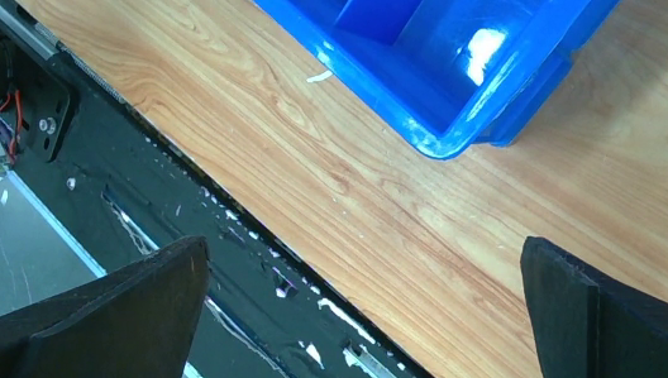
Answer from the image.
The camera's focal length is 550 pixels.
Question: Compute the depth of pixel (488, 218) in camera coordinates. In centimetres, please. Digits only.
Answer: 28.0

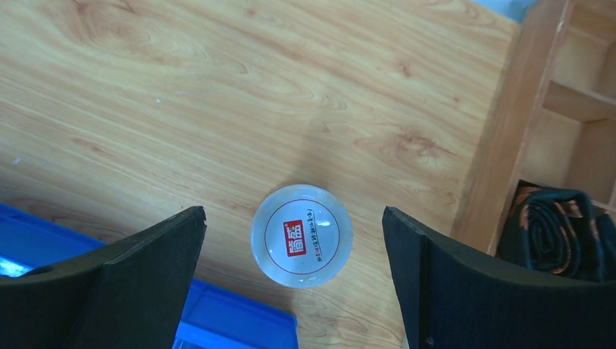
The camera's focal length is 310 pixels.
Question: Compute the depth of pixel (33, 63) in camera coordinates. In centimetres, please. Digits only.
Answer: 26.1

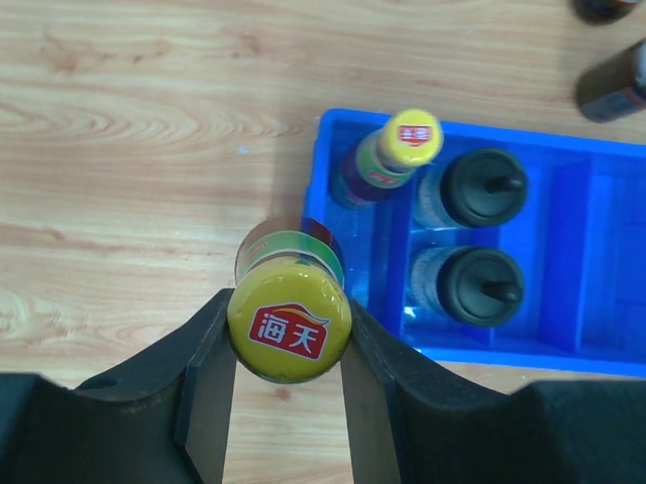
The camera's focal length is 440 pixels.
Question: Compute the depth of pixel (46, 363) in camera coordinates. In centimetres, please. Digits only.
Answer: 40.3

